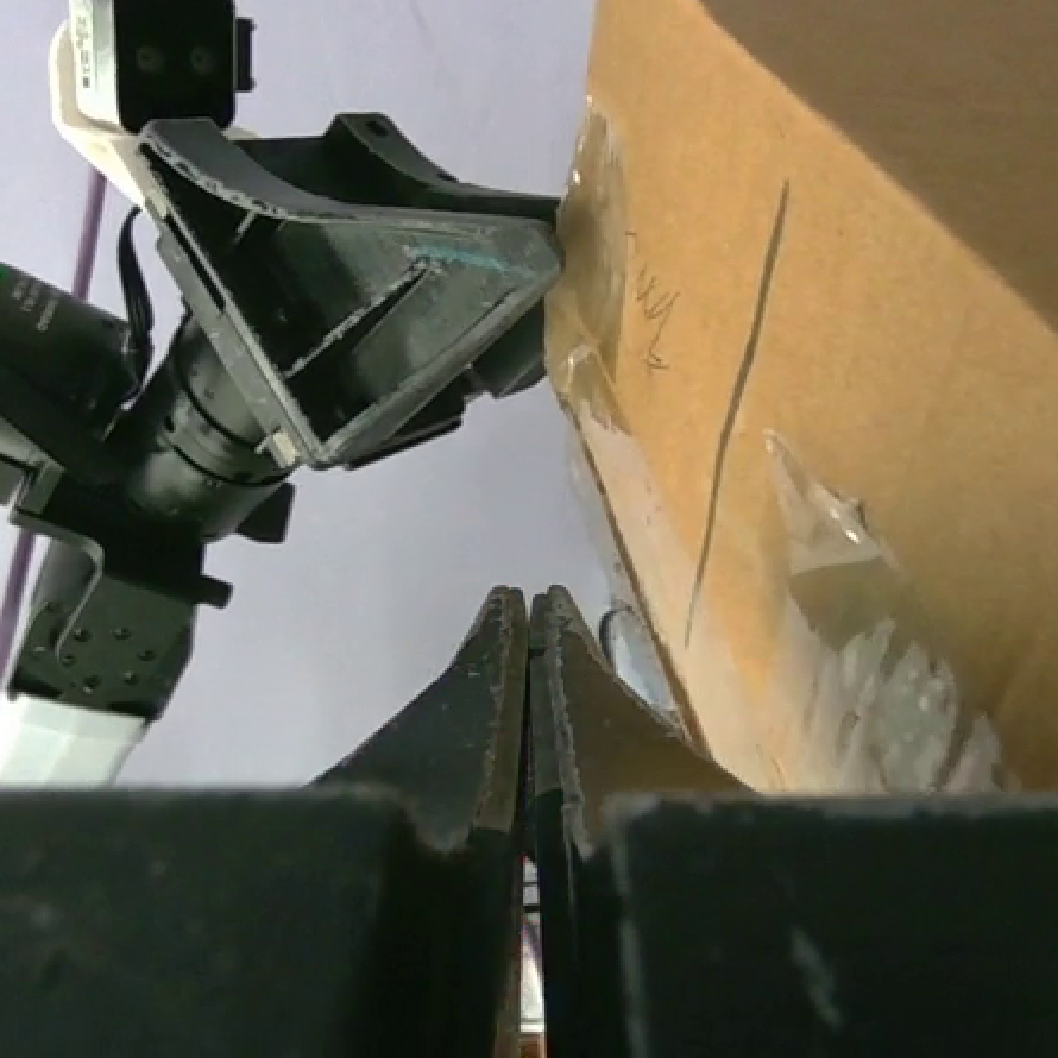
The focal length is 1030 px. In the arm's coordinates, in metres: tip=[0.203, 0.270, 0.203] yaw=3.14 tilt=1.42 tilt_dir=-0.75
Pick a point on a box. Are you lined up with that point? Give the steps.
Box: pixel (1054, 298)
Where the gripper would land if lowered vertically: (743, 594)
Gap right in the image: about 0.060 m
Gap up in the image: about 0.042 m
Image right, in the arm's axes = (cos(yaw), sin(yaw)) = (cos(3.14), sin(3.14)) = (-1.000, 0.002)
Image up, in the arm's axes = (-sin(yaw), cos(yaw)) = (-0.002, -1.000)
Move = gap right * image right + gap up * image up = 0.060 * (-1.000, 0.002) + 0.042 * (-0.002, -1.000) = (-0.060, -0.042) m
New position = tip + move = (0.203, 0.270) + (-0.060, -0.042) = (0.143, 0.228) m
Distance to move = sqrt((-0.060)^2 + (-0.042)^2) = 0.073 m
Lined up (within 0.02 m)? 0.073 >= 0.02, so no
